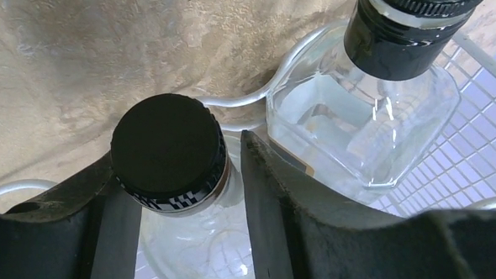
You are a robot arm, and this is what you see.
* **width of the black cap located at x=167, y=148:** 3 centimetres.
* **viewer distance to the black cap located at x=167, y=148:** 9 centimetres.
